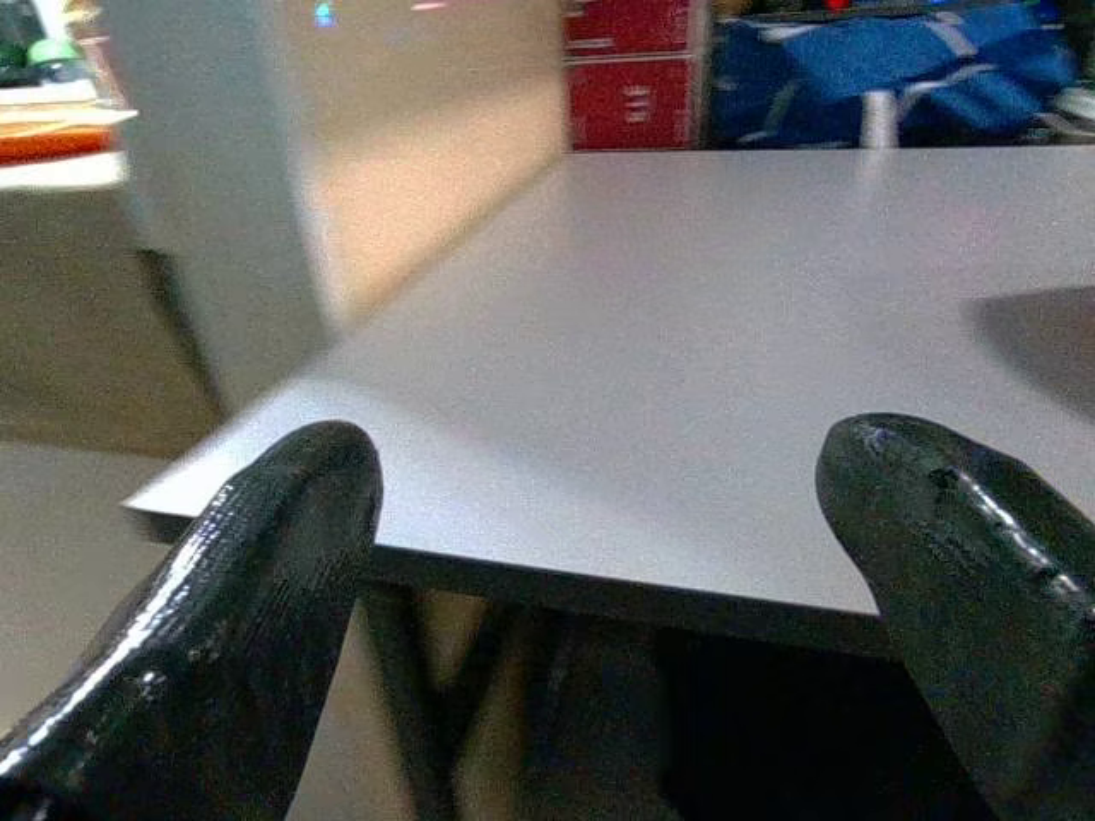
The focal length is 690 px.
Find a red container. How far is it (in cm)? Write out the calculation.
Location: (628, 103)
Edges: (572, 105), (692, 102)
Size in pixels = √((692 - 572)² + (105 - 102)²) = 120 px
Real size ≈ 14.0 cm
Depth = focal length · real size / size in pixels = 690 · 14.0 / 120 = 80.5 cm
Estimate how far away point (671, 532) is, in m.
0.216
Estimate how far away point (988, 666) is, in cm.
6.8
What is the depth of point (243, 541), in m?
0.065
